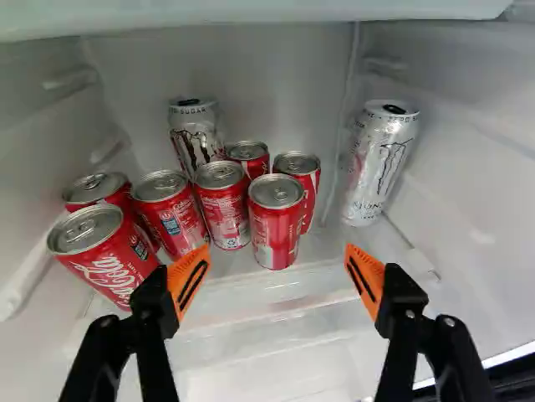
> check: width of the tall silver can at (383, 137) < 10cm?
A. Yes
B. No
A
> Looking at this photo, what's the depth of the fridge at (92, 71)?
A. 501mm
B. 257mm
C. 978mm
B
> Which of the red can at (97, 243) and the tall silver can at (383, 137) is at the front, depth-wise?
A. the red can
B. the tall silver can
A
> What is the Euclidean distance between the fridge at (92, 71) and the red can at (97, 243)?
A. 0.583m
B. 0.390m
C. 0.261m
C
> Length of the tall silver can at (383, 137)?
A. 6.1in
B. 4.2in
A
